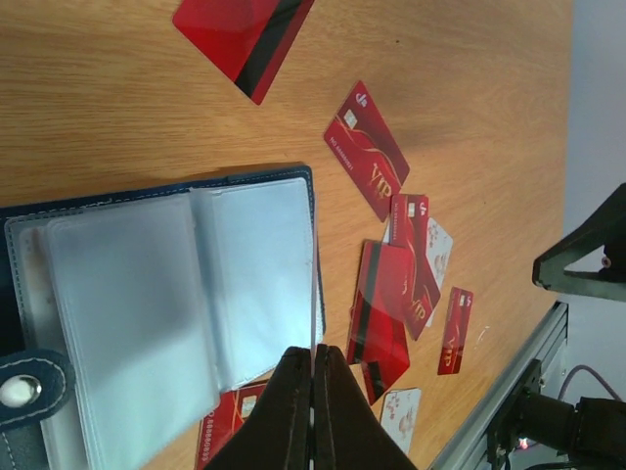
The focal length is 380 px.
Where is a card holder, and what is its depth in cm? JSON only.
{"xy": [194, 304], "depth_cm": 15.9}
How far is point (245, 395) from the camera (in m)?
0.20
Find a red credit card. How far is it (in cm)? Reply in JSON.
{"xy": [357, 136], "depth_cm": 24.8}
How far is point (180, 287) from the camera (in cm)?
15.3
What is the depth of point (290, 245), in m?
0.20
